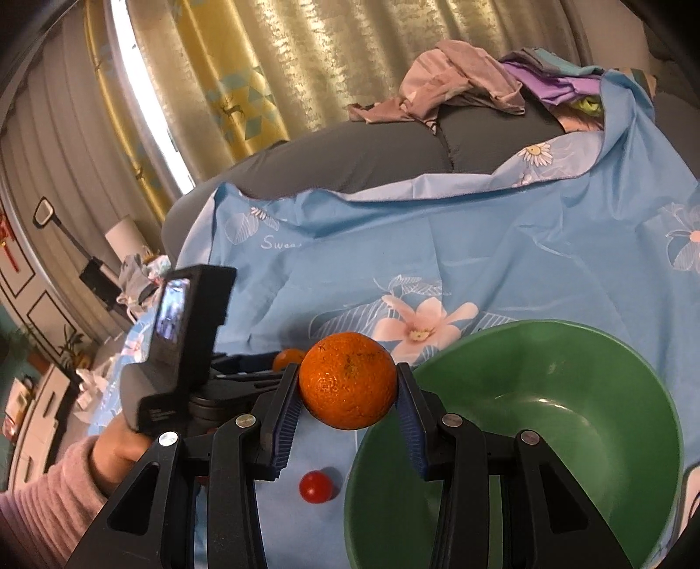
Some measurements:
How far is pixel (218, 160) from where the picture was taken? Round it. approximately 88 cm
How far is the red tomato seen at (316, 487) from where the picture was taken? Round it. approximately 17 cm
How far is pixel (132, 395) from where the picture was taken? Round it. approximately 11 cm
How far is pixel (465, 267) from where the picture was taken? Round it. approximately 32 cm
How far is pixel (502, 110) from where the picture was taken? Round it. approximately 37 cm
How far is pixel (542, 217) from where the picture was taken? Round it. approximately 30 cm
